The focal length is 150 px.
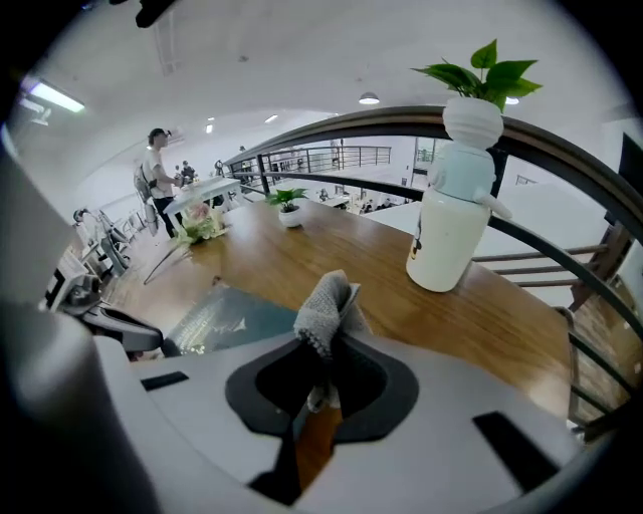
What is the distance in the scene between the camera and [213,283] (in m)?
0.236

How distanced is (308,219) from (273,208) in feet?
0.616

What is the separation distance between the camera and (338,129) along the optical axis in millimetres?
430

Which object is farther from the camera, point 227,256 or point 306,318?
point 227,256

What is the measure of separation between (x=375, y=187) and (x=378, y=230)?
228mm

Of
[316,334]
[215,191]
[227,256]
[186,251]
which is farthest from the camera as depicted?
[215,191]

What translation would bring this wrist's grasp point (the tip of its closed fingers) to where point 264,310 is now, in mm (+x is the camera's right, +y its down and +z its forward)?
(-66, 15, 67)

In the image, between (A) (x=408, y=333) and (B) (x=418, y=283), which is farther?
(B) (x=418, y=283)

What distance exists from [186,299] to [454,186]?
40.9 cm

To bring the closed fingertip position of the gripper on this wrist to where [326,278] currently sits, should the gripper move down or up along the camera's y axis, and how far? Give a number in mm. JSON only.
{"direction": "up", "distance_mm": 35}

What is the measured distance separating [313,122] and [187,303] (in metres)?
0.699

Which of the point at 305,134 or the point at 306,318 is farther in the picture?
the point at 305,134

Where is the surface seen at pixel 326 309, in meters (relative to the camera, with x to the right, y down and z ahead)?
(0.001, 0.036, 0.098)

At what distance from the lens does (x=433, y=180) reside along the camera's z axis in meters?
0.131

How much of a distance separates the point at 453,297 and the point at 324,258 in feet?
0.692

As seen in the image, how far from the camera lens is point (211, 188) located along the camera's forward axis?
128.9 centimetres

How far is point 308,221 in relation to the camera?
15.43 inches

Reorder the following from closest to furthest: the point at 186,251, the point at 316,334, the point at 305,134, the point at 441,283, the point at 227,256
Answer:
the point at 316,334, the point at 441,283, the point at 227,256, the point at 186,251, the point at 305,134

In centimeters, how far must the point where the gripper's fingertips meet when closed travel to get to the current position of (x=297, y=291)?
11.0

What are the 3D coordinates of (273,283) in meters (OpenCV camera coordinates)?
(-0.079, 0.044, 0.228)

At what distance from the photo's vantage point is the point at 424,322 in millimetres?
153

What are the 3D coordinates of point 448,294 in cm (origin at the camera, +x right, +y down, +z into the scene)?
(17.4, 5.6, 17.5)

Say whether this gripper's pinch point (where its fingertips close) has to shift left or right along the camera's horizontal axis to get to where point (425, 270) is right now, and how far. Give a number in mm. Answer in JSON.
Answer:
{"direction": "right", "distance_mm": 138}

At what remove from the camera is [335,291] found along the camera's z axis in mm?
109

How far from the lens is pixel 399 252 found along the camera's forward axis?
259 mm

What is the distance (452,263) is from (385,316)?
10.2 cm

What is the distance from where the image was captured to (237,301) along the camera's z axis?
0.185 metres
